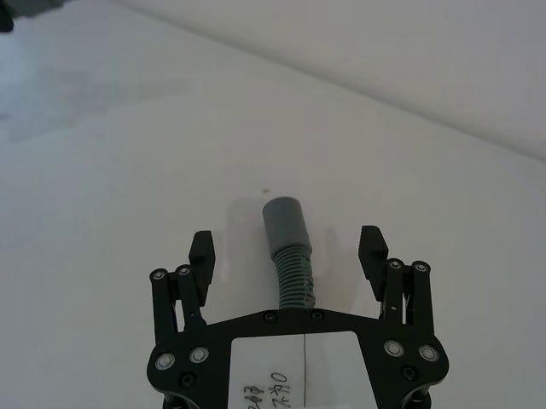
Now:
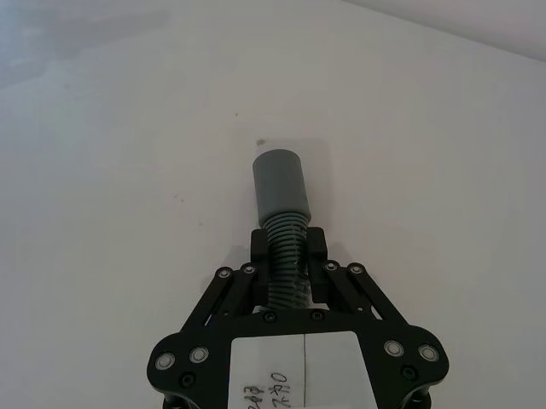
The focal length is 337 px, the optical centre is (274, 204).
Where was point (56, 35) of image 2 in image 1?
[92, 111]
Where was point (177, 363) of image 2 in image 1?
on the gripper
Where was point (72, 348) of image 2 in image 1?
[102, 372]
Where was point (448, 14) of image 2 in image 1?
[403, 114]
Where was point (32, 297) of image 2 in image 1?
[67, 329]
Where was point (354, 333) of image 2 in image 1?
on the gripper
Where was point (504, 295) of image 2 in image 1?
[452, 327]
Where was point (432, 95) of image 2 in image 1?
[393, 174]
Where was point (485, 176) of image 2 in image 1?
[435, 237]
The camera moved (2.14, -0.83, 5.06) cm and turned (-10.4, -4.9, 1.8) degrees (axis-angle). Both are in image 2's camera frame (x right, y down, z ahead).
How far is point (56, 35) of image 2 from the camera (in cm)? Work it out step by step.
In image 1: (92, 111)
Lens distortion: small
Corrected for the turn = (92, 111) rotated by (10.4, 4.9, -1.8) degrees = (113, 52)
Disparity in x = 113 - 56 = 57 px
Pixels from centre = 113 - 274 = -161 px
Depth = (focal length * move right - pixels from centre * move ahead) / disparity = (337 * 2.14 - (-161) * 5.06) / 57 = (721.18 - (-814.66)) / 57 = 1535.84 / 57 = 26.9 cm
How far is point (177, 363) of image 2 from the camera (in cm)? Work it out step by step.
In image 1: it moves with the camera, so can't triangulate
Depth ~ 10.1 cm
